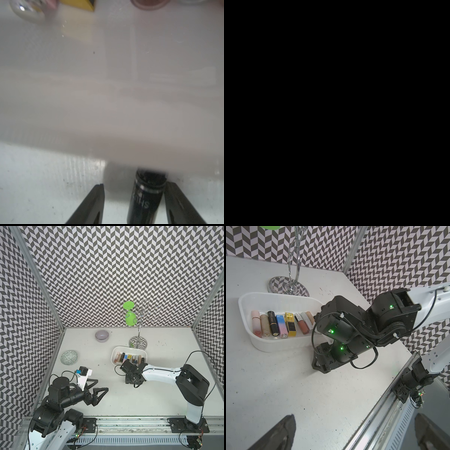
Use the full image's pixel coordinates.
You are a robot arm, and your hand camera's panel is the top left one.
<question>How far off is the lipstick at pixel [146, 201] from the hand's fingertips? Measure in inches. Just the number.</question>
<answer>0.5</answer>
